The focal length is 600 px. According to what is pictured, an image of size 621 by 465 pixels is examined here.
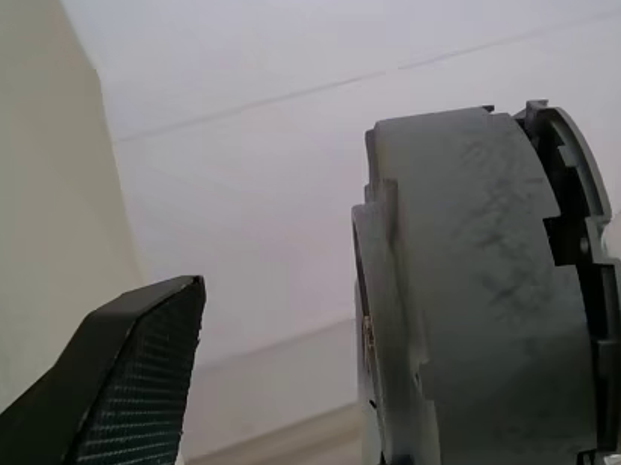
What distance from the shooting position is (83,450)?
0.06m

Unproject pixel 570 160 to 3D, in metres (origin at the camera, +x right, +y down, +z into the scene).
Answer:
(0.044, -0.012, 0.098)

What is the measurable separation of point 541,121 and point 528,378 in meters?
0.05

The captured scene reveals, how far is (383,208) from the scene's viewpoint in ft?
0.34

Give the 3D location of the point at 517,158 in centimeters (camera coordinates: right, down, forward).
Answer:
(3.7, -1.3, 10.4)

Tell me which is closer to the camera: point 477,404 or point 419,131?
point 477,404

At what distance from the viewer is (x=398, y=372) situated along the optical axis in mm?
104

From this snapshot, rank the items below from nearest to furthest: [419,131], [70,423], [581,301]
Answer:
[70,423] < [581,301] < [419,131]

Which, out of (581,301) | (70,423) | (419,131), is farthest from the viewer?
(419,131)

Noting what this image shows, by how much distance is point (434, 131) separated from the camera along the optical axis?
11.4cm

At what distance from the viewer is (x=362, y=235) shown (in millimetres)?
107

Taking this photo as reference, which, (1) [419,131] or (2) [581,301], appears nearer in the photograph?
(2) [581,301]

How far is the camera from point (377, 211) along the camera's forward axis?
0.10 meters

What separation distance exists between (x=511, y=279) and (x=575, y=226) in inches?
0.54

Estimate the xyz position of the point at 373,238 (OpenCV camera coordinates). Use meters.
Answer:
(0.011, 0.001, 0.106)

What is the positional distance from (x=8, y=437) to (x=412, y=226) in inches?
2.45

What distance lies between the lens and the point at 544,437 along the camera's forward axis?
0.09 meters

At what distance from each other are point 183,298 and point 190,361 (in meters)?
0.01

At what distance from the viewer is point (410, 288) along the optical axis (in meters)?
0.10

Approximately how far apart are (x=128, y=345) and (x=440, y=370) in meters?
0.05

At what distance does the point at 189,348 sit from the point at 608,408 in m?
0.07

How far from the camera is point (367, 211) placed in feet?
0.35

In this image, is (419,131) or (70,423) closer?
(70,423)
